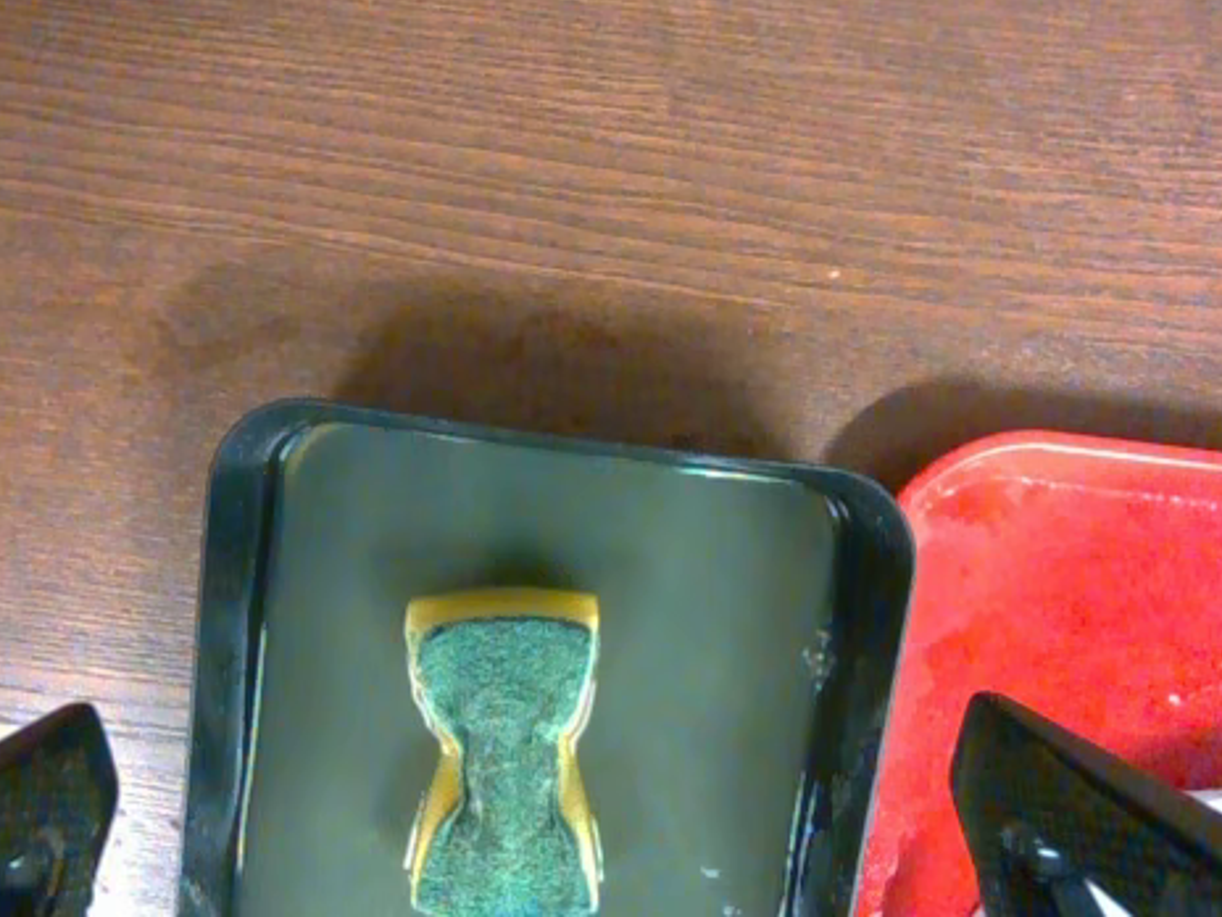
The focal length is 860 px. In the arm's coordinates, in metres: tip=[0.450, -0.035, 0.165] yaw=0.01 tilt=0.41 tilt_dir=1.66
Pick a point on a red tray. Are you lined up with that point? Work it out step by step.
Red tray: at (1149, 591)
Spot straight below the gripper: (554, 527)
Error right in the image ≈ 0.185 m
Error up in the image ≈ -0.018 m
Image right, in the arm's axes = (cos(yaw), sin(yaw)) = (cos(0.01), sin(0.01)) = (1.000, 0.010)
Image up, in the arm's axes = (-sin(yaw), cos(yaw)) = (-0.010, 1.000)
Move = error right · image right + error up · image up = 0.185 · (1.000, 0.010) + (-0.018) · (-0.010, 1.000) = (0.185, -0.016) m
New position = tip + move = (0.450, -0.035) + (0.185, -0.016) = (0.635, -0.051) m
Length of the move = √(0.185² + (-0.016)²) = 0.186 m
Lined up (within 0.02 m)? 0.186 ≥ 0.02, so no
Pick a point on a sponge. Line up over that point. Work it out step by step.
Sponge: at (504, 849)
Spot straight below the gripper: (554, 527)
Error right in the image ≈ -0.013 m
Error up in the image ≈ -0.090 m
Image right, in the arm's axes = (cos(yaw), sin(yaw)) = (cos(0.01), sin(0.01)) = (1.000, 0.010)
Image up, in the arm's axes = (-sin(yaw), cos(yaw)) = (-0.010, 1.000)
Move = error right · image right + error up · image up = -0.013 · (1.000, 0.010) + (-0.090) · (-0.010, 1.000) = (-0.012, -0.090) m
New position = tip + move = (0.450, -0.035) + (-0.012, -0.090) = (0.438, -0.125) m
Length of the move = √((-0.012)² + (-0.090)²) = 0.091 m
Lined up before the move (within 0.02 m)? 0.091 ≥ 0.02, so no
